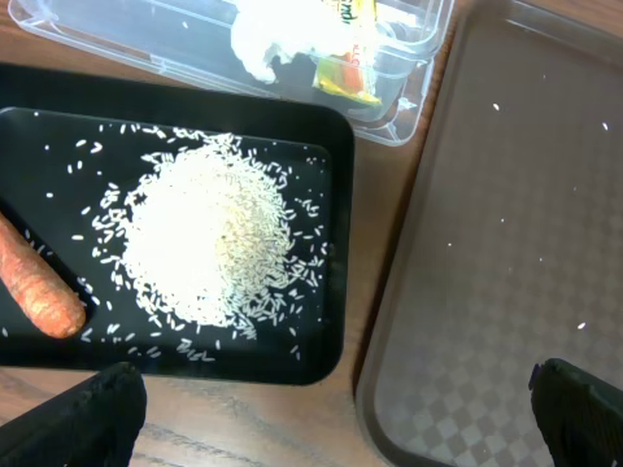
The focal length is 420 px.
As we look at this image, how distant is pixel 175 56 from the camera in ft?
1.104

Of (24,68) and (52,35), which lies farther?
(52,35)

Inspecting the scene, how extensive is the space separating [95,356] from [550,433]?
0.267 metres

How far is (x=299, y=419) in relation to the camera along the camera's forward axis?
10.84 inches

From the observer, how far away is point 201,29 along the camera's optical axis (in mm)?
346

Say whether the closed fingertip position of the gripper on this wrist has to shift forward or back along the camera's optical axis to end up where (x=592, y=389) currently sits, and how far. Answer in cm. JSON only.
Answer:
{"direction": "back", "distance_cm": 2.2}

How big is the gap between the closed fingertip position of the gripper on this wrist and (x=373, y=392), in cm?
20.3

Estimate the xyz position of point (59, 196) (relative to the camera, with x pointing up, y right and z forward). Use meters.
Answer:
(0.026, -0.174, 0.301)

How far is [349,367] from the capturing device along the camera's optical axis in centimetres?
28.7

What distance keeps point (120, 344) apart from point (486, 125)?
32.3cm

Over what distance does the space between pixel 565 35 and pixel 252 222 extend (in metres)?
0.342

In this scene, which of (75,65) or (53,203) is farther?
(75,65)

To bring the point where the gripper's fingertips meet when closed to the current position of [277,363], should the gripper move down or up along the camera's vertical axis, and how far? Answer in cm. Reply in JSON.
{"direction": "down", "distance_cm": 5.3}

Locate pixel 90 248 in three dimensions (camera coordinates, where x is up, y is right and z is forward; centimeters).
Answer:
(-1.0, -14.9, 29.2)

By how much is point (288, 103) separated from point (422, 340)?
0.627 ft

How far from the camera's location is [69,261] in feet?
0.947

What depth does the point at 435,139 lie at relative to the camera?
1.114 feet

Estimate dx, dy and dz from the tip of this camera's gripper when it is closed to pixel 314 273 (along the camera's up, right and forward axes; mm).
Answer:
(6, -2, 205)

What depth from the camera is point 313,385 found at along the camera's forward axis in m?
0.282

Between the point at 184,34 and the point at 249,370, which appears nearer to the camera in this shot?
the point at 249,370

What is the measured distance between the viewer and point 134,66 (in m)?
0.333

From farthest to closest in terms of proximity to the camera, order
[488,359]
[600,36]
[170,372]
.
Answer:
[600,36], [488,359], [170,372]

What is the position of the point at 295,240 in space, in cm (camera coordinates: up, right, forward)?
(-0.5, -1.1, 30.5)

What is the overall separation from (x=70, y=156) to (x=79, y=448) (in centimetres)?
28.3

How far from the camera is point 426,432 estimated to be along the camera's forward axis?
0.909 feet

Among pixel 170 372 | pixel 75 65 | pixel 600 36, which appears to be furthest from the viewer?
pixel 600 36

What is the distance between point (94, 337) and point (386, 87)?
0.259 metres
